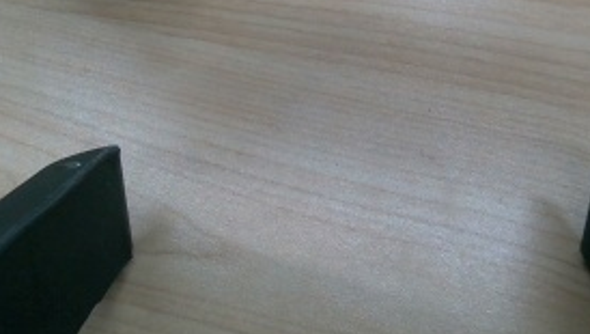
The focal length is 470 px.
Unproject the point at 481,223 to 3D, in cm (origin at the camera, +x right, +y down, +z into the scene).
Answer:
(3.9, 1.2, 9.7)

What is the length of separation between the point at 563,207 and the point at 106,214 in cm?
9.0

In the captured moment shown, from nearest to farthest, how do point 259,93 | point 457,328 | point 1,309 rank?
point 1,309
point 457,328
point 259,93

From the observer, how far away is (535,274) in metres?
0.093

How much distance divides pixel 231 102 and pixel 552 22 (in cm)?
8.5

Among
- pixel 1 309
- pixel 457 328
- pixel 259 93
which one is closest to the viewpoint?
pixel 1 309

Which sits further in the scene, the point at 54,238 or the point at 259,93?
the point at 259,93

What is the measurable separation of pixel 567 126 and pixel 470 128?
0.023 m

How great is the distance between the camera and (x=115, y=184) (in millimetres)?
81

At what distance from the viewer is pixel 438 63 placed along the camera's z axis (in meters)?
0.113

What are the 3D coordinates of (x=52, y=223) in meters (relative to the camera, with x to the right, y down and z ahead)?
(-0.034, 0.008, 0.067)

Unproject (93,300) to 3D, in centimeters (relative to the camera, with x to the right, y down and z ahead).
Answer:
(-3.2, 2.1, 7.7)

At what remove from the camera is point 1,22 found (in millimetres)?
124

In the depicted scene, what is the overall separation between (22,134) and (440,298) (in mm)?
99

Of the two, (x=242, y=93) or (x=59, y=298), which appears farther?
(x=242, y=93)

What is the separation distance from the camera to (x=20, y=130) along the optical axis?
111mm

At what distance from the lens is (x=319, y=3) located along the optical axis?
12.2 centimetres

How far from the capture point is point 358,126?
0.353ft

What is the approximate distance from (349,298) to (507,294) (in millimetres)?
31

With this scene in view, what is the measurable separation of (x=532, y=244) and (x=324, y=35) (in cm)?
6.9

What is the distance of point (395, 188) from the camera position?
10.1 centimetres

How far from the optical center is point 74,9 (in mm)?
125
